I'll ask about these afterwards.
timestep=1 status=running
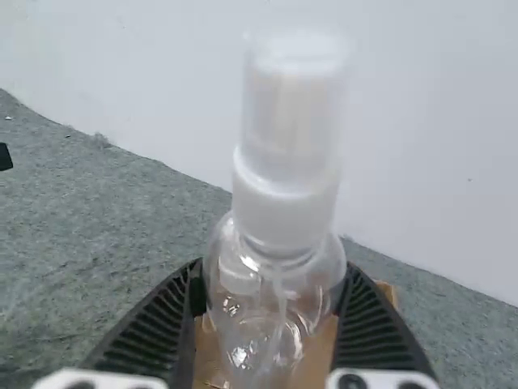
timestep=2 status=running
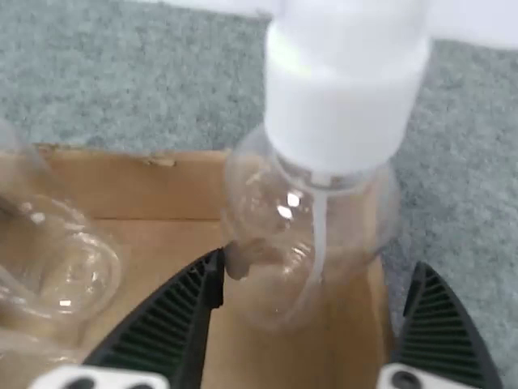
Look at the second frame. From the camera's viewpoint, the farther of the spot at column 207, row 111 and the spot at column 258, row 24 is the spot at column 258, row 24.
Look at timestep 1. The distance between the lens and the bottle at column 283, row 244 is 10.9 centimeters.
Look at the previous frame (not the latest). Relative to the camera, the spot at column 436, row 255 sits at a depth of 43.9 centimeters.
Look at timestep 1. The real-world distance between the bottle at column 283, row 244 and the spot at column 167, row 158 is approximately 46.4 centimeters.
